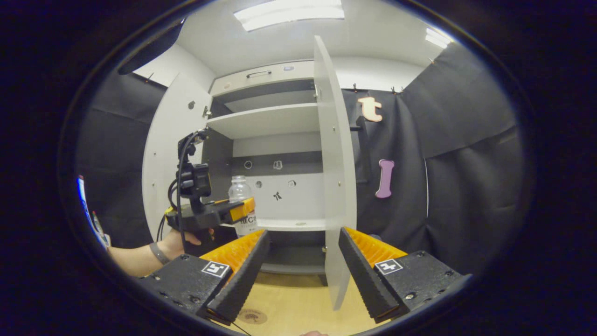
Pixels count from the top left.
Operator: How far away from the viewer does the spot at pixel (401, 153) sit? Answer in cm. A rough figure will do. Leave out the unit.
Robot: 89
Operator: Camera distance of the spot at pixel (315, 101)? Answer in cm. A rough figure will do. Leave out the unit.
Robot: 65
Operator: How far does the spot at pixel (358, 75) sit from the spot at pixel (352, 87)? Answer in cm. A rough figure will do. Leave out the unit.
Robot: 24
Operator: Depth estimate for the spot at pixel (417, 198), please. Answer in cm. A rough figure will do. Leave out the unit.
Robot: 84
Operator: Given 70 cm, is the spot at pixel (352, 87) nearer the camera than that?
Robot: No.
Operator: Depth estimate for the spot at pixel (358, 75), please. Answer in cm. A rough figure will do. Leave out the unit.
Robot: 109
